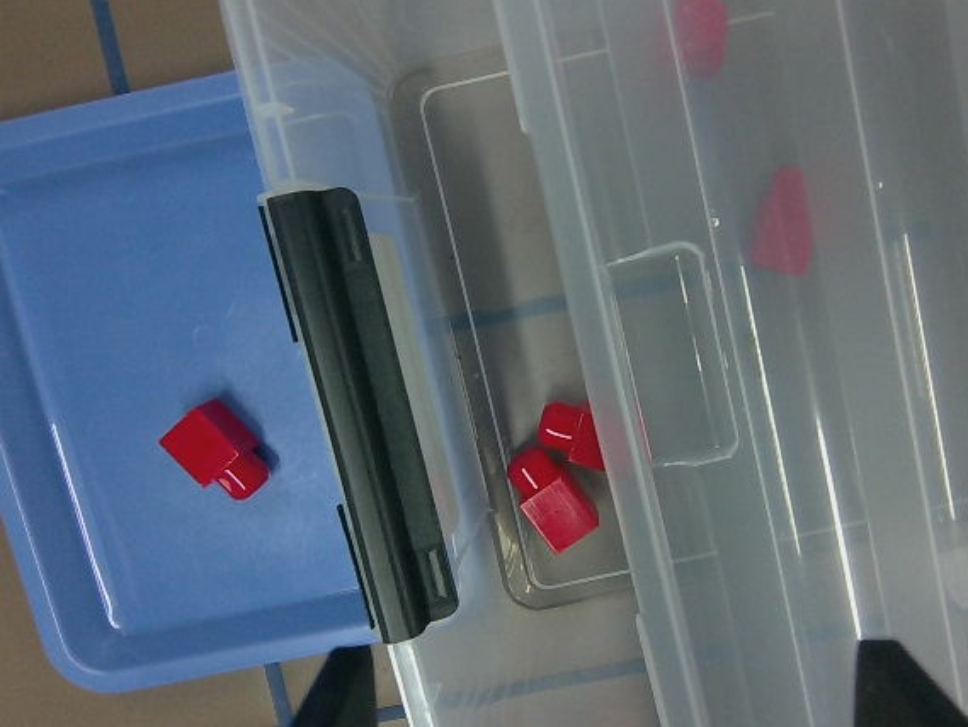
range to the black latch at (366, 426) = 0.291 metres.
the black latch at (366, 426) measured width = 0.031 metres.
